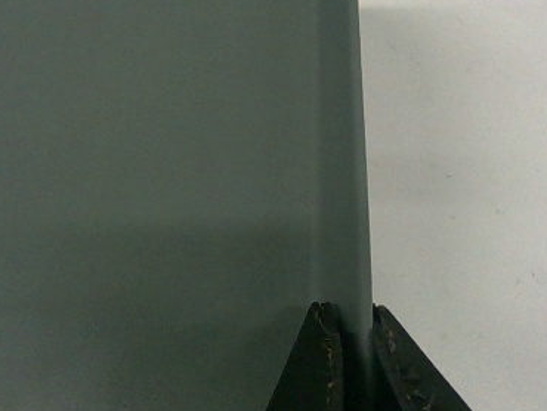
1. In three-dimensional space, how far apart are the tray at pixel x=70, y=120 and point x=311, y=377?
8.3 cm
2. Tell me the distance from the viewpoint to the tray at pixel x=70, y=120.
13.1 cm
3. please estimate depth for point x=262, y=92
13.1 cm
